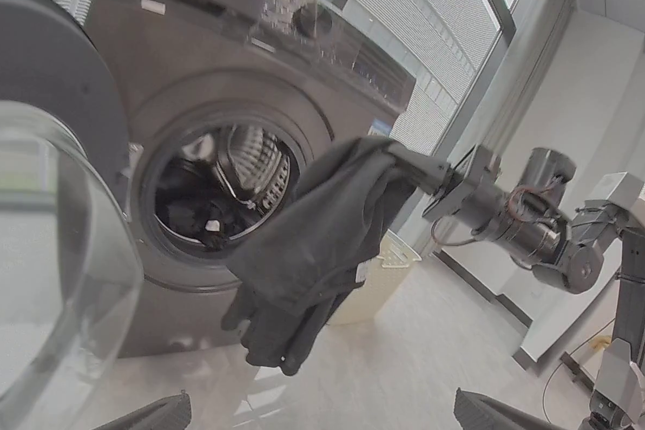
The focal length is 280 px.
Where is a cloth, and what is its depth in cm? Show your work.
Location: (297, 266)
Edge pixels: (274, 216), (362, 282)
Apparent size = √((362 − 274)² + (282 − 216)²) = 110 px
Actual size ≈ 12.1 cm
Depth = focal length × actual size ÷ apparent size = 280 × 12.1 ÷ 110 = 30.8 cm
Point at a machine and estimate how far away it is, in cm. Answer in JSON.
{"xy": [239, 76], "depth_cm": 36.7}
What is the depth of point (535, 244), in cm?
26.2
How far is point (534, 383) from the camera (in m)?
1.431
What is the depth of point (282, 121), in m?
0.456
